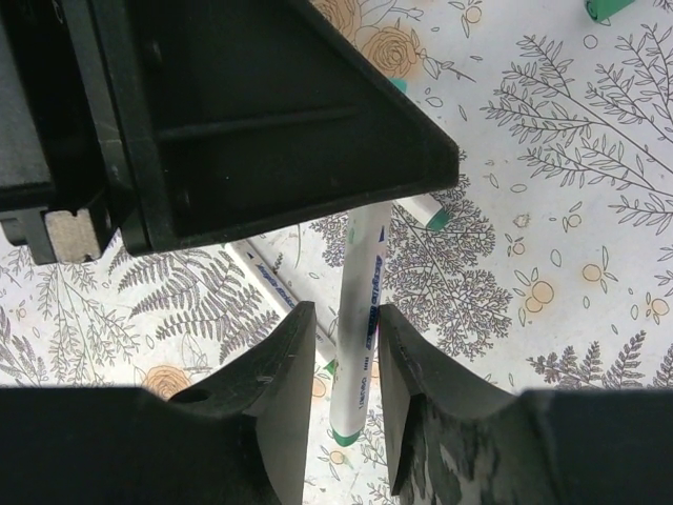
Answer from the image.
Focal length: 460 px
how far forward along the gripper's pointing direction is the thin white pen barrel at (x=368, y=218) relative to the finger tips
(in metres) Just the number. 0.012
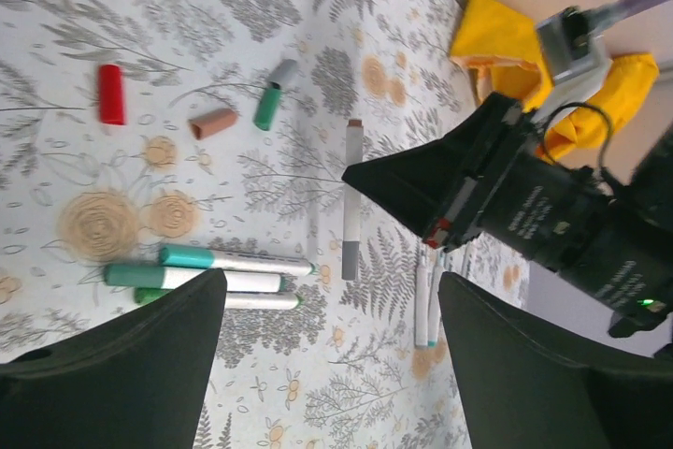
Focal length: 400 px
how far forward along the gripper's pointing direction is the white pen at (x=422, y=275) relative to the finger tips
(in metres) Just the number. 0.170
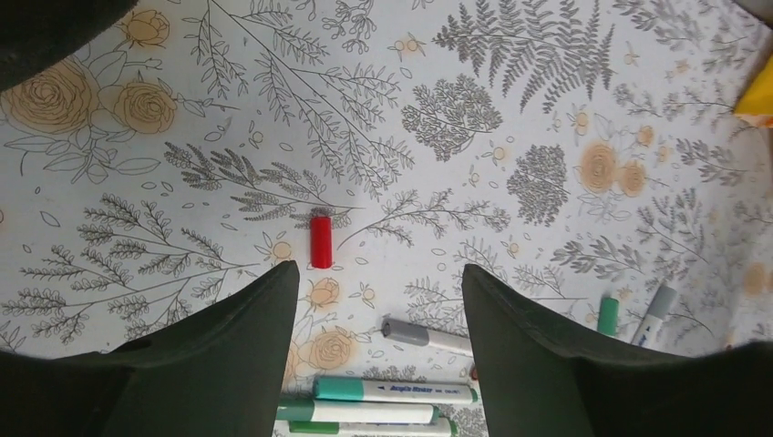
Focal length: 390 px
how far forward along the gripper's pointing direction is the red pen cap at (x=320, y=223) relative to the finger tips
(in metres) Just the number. 0.071
